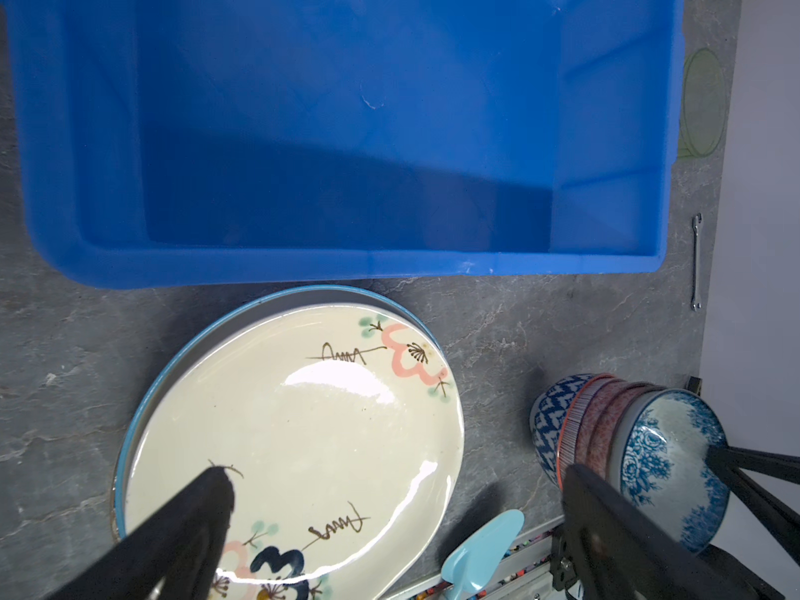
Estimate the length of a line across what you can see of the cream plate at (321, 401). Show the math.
Physical span ≈ 19.7 cm
Opposite edges: (136, 452), (462, 452)
Apparent span = 462 - 136 = 326 px
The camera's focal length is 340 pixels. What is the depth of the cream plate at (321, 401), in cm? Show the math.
Depth = focal length · physical span / apparent span = 340 · 19.7 / 326 = 20.5 cm
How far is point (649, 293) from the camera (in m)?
0.452
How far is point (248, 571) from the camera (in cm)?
20.3
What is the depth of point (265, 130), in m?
0.207
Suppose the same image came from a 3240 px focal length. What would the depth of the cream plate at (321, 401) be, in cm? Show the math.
Depth = focal length · physical span / apparent span = 3240 · 19.7 / 326 = 195.8 cm
